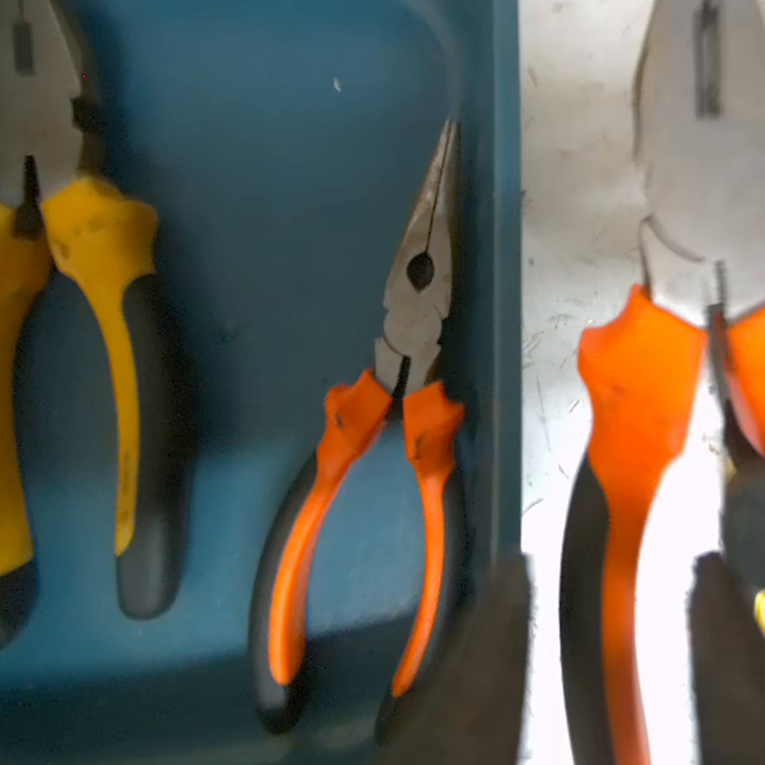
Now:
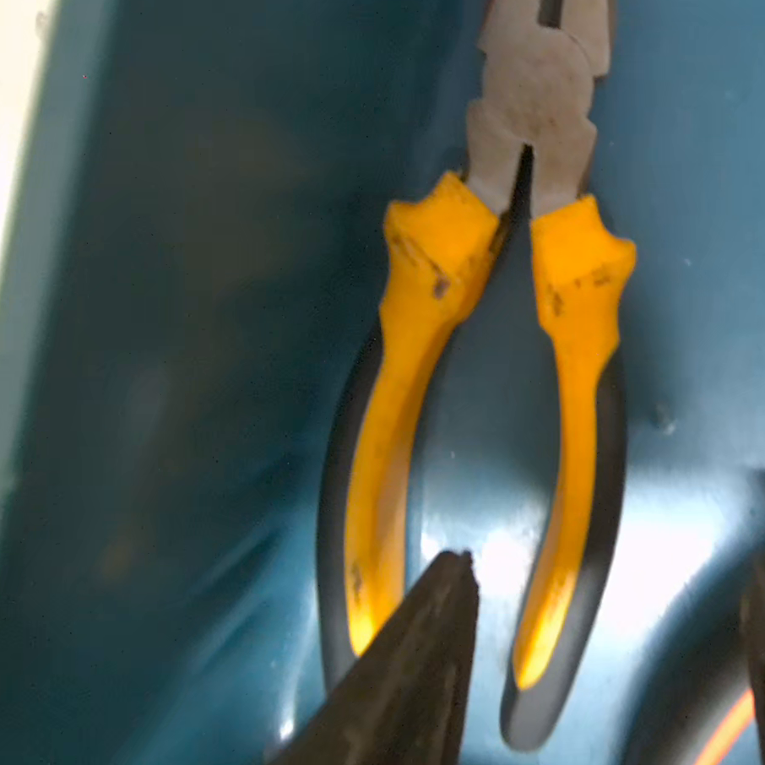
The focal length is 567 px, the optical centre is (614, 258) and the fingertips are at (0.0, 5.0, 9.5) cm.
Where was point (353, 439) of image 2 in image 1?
out of view
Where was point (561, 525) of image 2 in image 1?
[118, 413]
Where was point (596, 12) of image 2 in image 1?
[60, 57]
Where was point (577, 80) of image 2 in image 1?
[57, 104]
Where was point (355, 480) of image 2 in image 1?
out of view
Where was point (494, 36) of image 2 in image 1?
out of view
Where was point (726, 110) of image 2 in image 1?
[219, 108]
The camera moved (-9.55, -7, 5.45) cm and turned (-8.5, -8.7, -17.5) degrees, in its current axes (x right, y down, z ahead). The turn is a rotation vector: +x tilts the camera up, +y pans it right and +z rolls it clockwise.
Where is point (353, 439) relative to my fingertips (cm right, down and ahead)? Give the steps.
Same point in image 1: out of view, so can't triangulate
Depth by eye: about 10.6 cm
Right of the camera: about -4.9 cm
Down from the camera: about 3.2 cm
Offset = (right, down, depth) - fingertips = (-4.9, 3.2, 10.6) - (0.0, 5.0, 9.5) = (-4.9, -1.8, 1.1) cm
Between the fingers? no
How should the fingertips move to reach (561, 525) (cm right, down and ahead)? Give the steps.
Same point in image 1: (118, 413)
Lens distortion: small
With the camera's turn undone = (118, 413) rotated by (8.5, 8.7, 17.5) degrees = (248, 190)
Shift in y = 190 - 525 = -335 px
Pixels from centre = 190 - 258 = -68 px
Depth = (focal length * move down - pixels from centre * move ahead) / shift = (567 * (-7) - (-68) * 5.45) / (-335) = (-3969 - (-370.6)) / (-335) = -3598.4 / (-335) = 10.7 cm
Right of the camera: about -1.0 cm
Down from the camera: about 4.7 cm
Offset = (right, down, depth) - fingertips = (-1.0, 4.7, 10.7) - (0.0, 5.0, 9.5) = (-1.0, -0.3, 1.2) cm
Between the fingers? maybe
